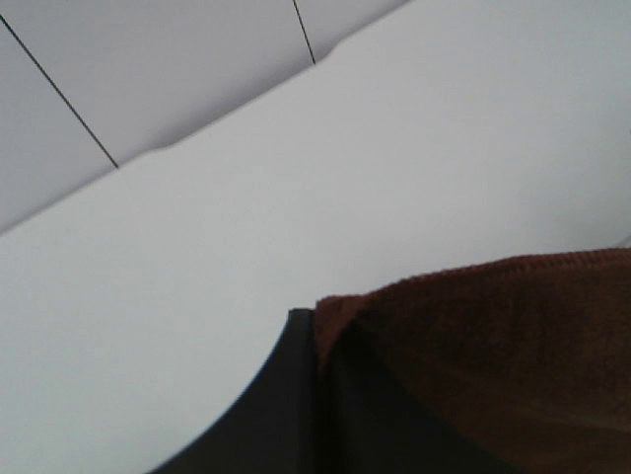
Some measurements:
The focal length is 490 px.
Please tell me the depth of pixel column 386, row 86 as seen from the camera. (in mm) 771
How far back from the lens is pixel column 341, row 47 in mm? 898
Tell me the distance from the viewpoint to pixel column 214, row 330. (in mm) 553
